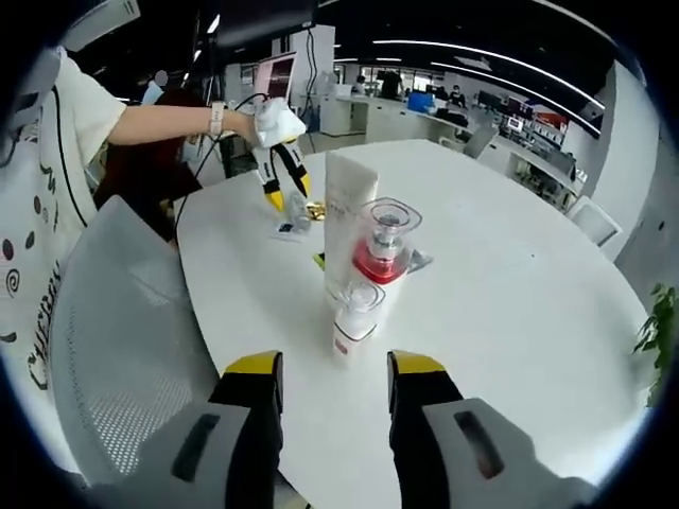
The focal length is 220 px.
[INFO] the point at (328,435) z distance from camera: 169 millimetres.
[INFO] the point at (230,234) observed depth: 389 millimetres.
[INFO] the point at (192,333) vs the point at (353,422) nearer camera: The point at (353,422).
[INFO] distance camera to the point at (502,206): 530 millimetres.
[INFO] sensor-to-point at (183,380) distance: 199 millimetres.
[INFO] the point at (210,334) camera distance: 244 millimetres.
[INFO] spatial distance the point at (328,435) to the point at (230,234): 363 millimetres.
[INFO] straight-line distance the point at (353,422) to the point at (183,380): 210 millimetres.
